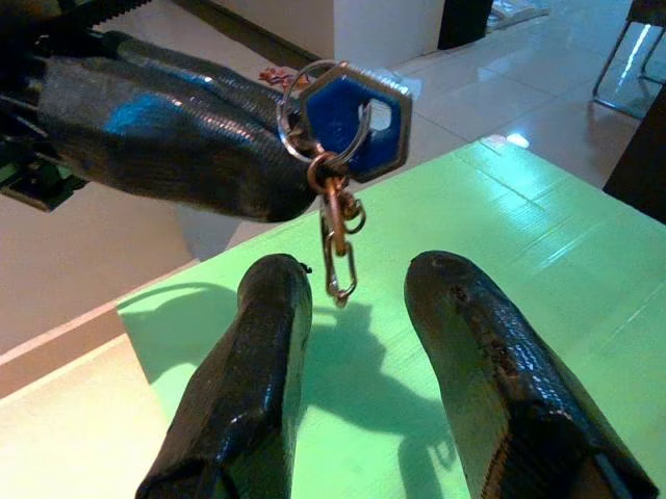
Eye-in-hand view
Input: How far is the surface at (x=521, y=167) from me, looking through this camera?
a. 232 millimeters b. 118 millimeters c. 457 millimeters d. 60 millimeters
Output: c.
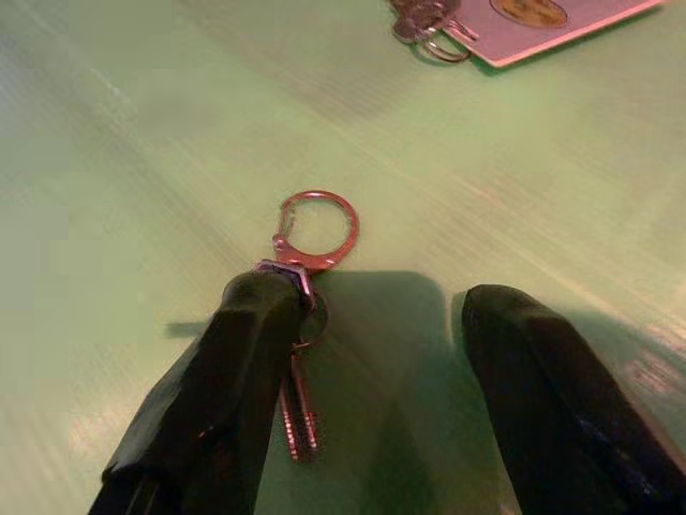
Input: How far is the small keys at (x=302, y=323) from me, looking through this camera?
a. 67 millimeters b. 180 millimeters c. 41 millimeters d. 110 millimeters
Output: d.
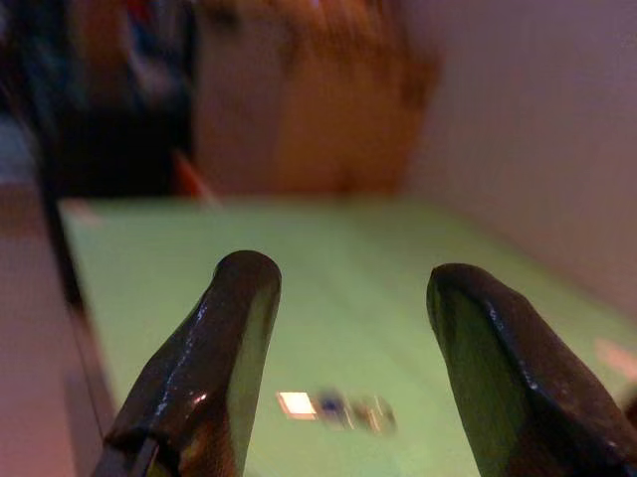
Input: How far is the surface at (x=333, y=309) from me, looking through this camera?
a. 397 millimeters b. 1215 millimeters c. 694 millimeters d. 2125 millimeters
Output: a.
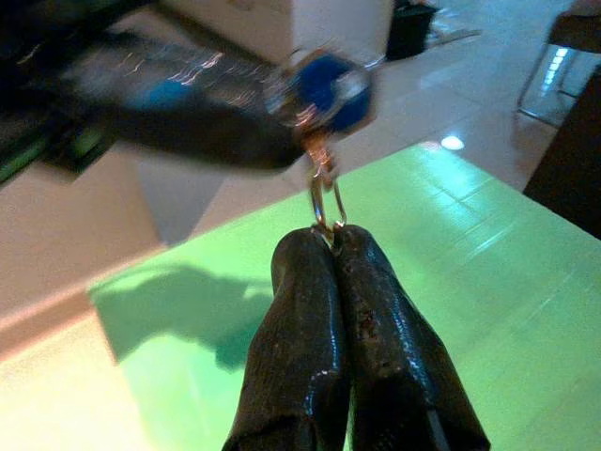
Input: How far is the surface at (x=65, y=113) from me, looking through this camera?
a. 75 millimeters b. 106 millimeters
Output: b.
